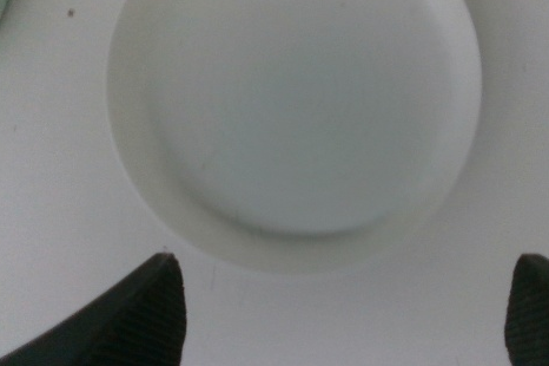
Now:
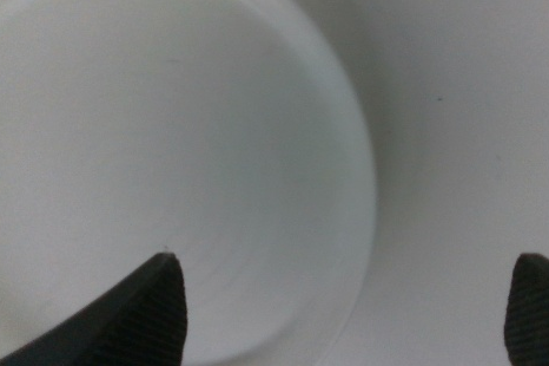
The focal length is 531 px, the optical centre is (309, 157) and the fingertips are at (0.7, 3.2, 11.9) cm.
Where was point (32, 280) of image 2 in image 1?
[194, 148]
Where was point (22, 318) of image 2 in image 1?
[181, 173]
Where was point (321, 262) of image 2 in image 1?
[410, 179]
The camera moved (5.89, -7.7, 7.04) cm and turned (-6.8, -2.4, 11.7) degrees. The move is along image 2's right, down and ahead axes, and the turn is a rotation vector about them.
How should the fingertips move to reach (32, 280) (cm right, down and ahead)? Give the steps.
Match in image 1: (194, 148)
Lens distortion: small
Without the rotation = (194, 148) rotated by (6.8, 2.4, -11.7) degrees = (210, 107)
Parallax in x = 210 - 32 = 178 px
Pixels from centre = 210 - 309 = -99 px
Depth = (focal length × move right - pixels from centre × move ahead) / parallax = (531 × 5.89 - (-99) × 7.04) / 178 = (3127.59 - (-696.96)) / 178 = 3824.55 / 178 = 21.5 cm
Right of the camera = (x - centre x) × depth / focal length = (32 - 309) × 21.5 / 531 = -11.2 cm
Down from the camera = (y - centre y) × depth / focal length = (280 - 157) × 21.5 / 531 = 5.0 cm
From the fingertips = (right, down, depth) - fingertips = (-11.2, 5.0, 21.5) - (0.7, 3.2, 11.9) = (-11.9, 1.8, 9.6) cm
Between the fingers? no
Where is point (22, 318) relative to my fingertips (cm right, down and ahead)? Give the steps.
Match in image 1: (181, 173)
Lens distortion: small
Without the rotation = (181, 173) rotated by (6.8, 2.4, -11.7) degrees = (204, 134)
Parallax in y = 134 - 318 = -184 px
Pixels from centre = 134 - 157 = -23 px
Depth = (focal length × move down - pixels from centre × move ahead) / parallax = (531 × (-7.7) - (-23) × 7.04) / (-184) = (-4088.7 - (-161.92)) / (-184) = -3926.78 / (-184) = 21.3 cm
Right of the camera ≈ -11.3 cm
Down from the camera ≈ 6.4 cm
From the fingertips = (right, down, depth) - fingertips = (-11.3, 6.4, 21.3) - (0.7, 3.2, 11.9) = (-12.0, 3.2, 9.4) cm
Between the fingers? no
